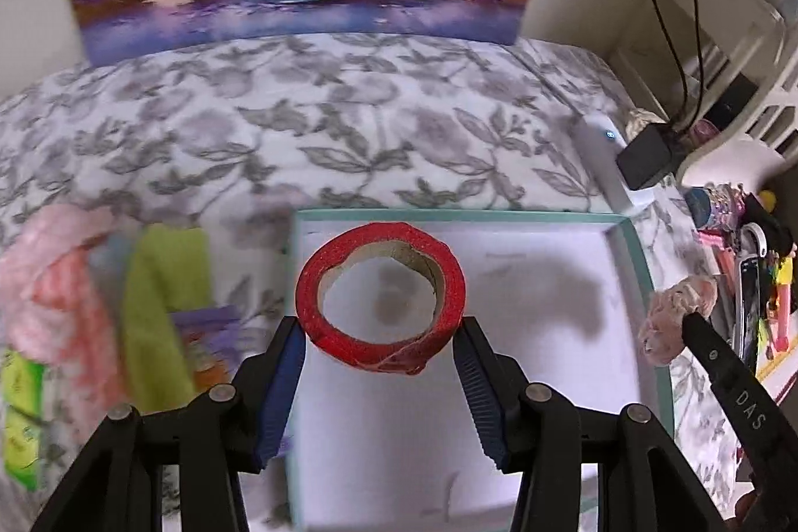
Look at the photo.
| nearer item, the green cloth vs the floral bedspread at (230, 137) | The green cloth |
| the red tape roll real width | 0.054 m |
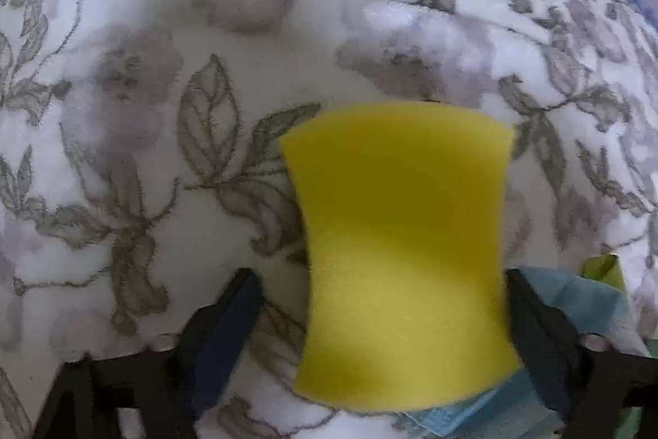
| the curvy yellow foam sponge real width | 0.058 m |
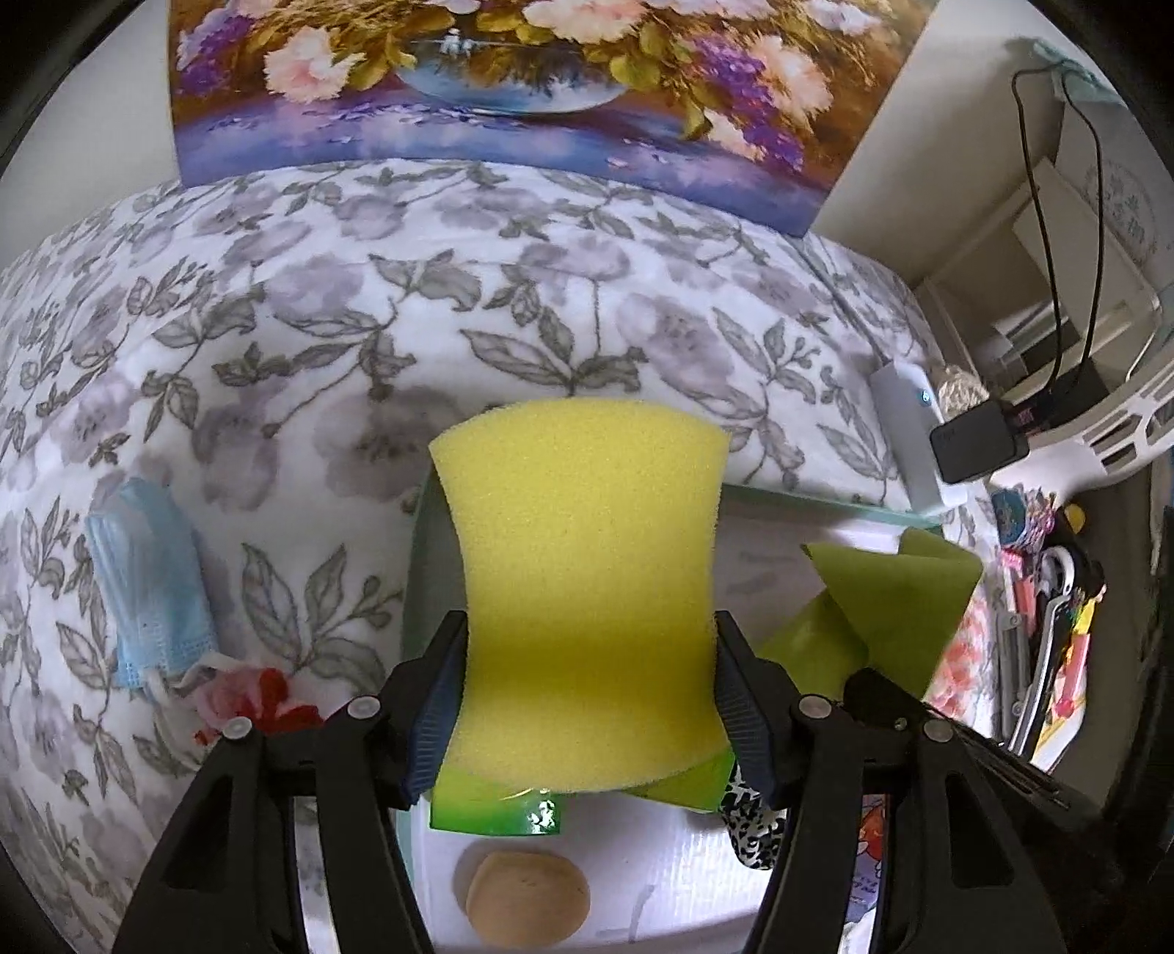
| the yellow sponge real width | 0.059 m |
